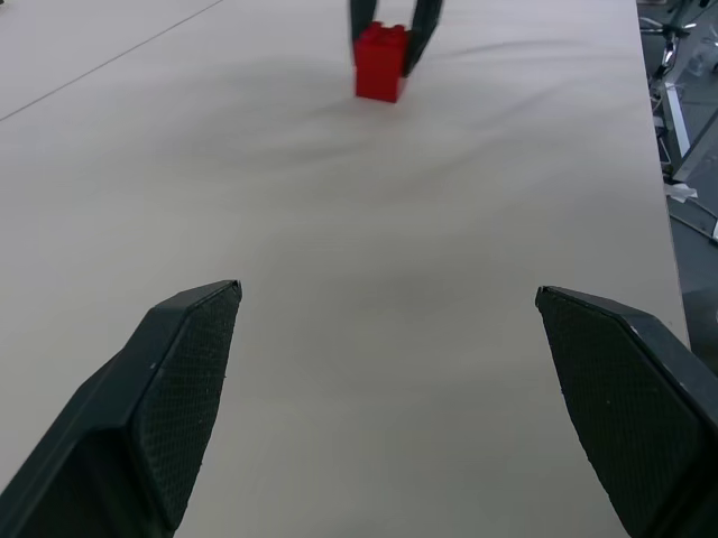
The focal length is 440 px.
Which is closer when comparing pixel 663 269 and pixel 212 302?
pixel 212 302

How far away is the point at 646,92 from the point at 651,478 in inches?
13.87

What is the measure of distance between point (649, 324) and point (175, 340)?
0.077 m

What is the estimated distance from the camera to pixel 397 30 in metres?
0.272

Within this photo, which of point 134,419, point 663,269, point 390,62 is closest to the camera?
point 134,419

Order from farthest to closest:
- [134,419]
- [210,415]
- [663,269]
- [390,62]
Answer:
1. [390,62]
2. [663,269]
3. [210,415]
4. [134,419]

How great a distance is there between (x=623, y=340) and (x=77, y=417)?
0.081m

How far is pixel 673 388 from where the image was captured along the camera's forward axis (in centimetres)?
6.1

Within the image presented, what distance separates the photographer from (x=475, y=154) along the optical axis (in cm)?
26.1

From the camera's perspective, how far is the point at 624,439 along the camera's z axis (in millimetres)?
70

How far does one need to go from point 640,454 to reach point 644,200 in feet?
0.699

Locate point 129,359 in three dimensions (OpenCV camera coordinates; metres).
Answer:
(-0.034, 0.013, 0.065)

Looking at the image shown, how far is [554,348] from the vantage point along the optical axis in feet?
0.315

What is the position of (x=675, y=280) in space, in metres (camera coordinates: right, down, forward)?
(0.141, 0.004, 0.194)

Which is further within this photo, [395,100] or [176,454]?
[395,100]

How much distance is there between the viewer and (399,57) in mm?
269

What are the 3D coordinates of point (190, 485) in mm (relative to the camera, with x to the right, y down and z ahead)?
(-28, 35, 72)

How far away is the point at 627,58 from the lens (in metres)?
0.366

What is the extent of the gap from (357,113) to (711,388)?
265 mm

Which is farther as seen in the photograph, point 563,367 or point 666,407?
point 563,367

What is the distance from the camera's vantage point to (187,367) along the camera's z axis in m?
0.071

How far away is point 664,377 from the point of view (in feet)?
0.207

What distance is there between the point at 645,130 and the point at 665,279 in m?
0.143
